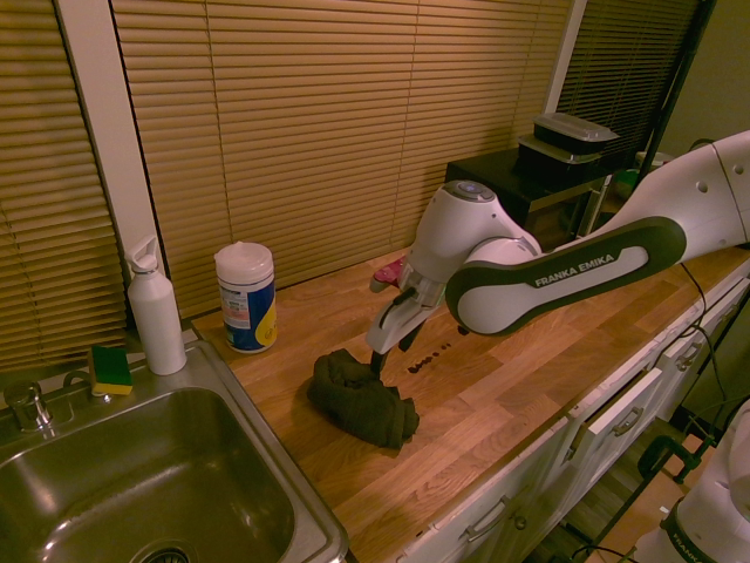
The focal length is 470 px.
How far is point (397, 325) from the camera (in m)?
0.67
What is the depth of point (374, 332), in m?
0.69
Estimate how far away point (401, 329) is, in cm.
69.5
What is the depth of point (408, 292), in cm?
67.8
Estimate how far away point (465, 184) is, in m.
0.64
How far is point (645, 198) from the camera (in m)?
0.49
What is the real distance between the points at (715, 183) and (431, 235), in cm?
31.2
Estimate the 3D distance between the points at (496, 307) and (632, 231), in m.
0.16
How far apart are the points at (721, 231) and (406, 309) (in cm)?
37.6
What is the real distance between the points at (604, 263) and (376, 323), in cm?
31.4
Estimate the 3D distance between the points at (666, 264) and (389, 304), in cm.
34.2
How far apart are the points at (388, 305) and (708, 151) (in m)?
0.41
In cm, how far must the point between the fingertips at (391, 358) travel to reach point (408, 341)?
4.4
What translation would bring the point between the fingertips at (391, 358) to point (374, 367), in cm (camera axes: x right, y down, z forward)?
-3.1, 1.0, -3.6
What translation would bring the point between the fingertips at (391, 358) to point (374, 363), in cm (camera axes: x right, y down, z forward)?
-3.1, 0.1, -4.4
